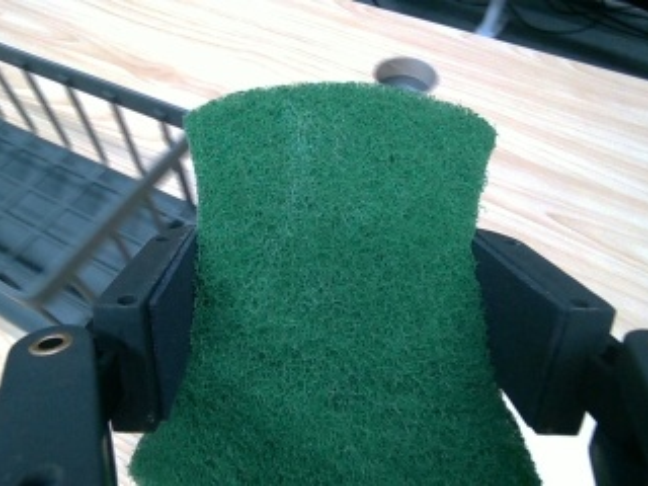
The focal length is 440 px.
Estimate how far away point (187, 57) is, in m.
0.367
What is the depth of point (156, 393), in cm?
7.0
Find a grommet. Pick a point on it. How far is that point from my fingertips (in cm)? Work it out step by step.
Where the fingertips would meet: pixel (329, 268), depth ≈ 11.2 cm
Grommet: pixel (406, 69), depth ≈ 36.0 cm
Ahead = object depth - fingertip depth = 36.0 - 11.2 = 24.8 cm
Right of the fingertips ≈ 8.2 cm
Down from the fingertips ≈ -14.8 cm
Total distance = √(ahead² + right² + down²) = √(24.8² + 8.2² + (-14.8)²) = 30.0 cm
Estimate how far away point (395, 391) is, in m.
0.077
